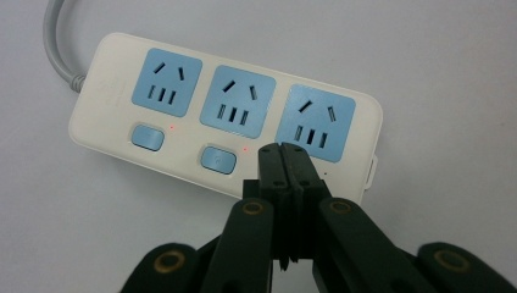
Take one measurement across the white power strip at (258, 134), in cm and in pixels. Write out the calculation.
True size: about 16.7 cm
Edges: (82, 89), (374, 164)
Size in pixels = sqrt((374 - 82)^2 + (164 - 89)^2) = 301 px
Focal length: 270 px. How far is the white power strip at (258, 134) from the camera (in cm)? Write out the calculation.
Distance = focal length * true size / size in pixels = 270 * 16.7 / 301 = 15.0 cm
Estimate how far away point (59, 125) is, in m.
0.186
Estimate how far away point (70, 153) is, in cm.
18.2
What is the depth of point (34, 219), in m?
0.178
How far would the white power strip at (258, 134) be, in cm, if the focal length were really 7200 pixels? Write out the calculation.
Distance = focal length * true size / size in pixels = 7200 * 16.7 / 301 = 399.5 cm
